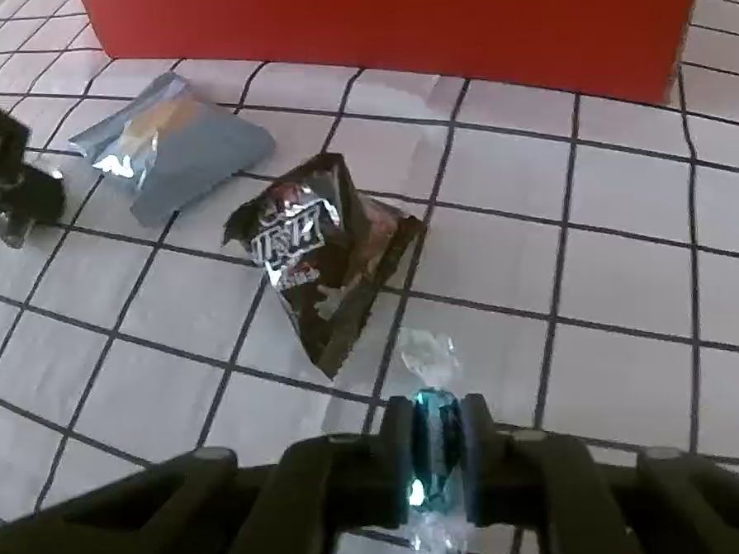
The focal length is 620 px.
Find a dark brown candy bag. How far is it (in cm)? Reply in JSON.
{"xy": [327, 243], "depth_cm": 16.3}
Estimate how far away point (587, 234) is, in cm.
20.5
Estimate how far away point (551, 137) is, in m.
0.232
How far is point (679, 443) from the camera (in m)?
0.162
